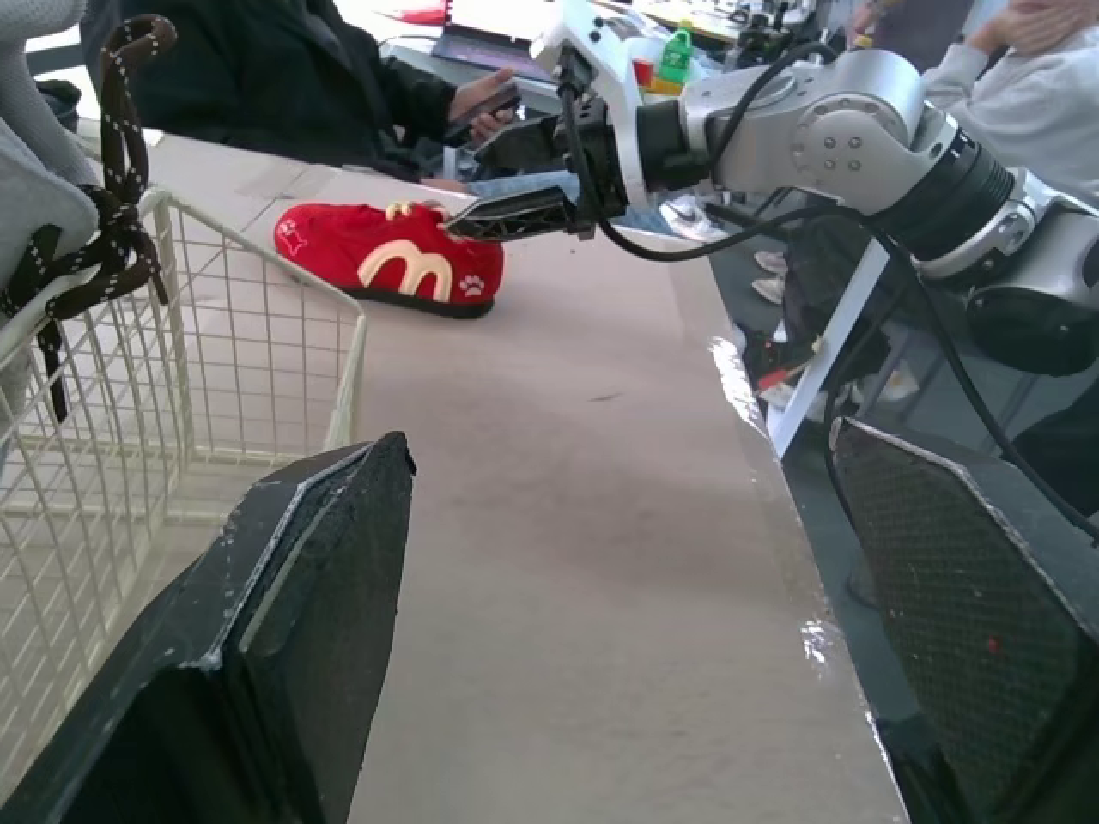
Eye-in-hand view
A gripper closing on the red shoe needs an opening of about 6.7 cm.
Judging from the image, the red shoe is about 15.8 cm long.
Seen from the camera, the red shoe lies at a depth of 46.3 cm.
